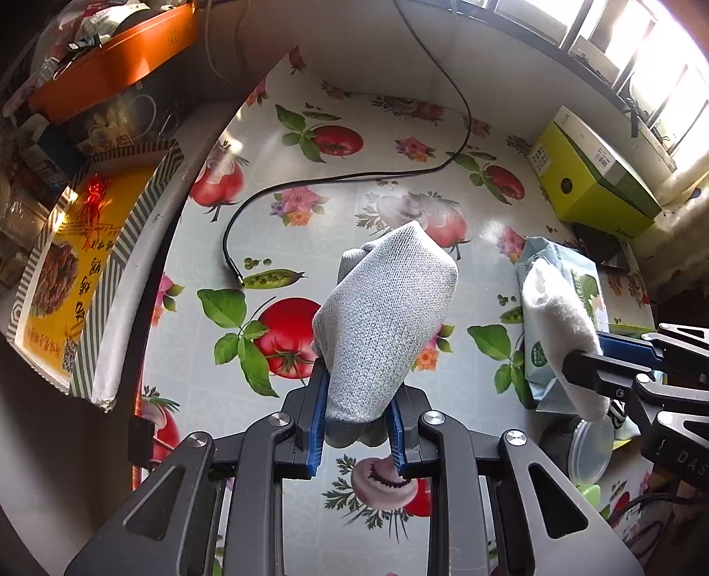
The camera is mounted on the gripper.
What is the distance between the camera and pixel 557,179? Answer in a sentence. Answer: It's about 12.0 inches away.
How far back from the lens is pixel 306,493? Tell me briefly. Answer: Somewhere near 6.7 inches.
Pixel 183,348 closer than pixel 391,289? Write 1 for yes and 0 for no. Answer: 0
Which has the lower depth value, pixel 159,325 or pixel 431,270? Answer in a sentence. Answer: Pixel 431,270 is nearer the lens.
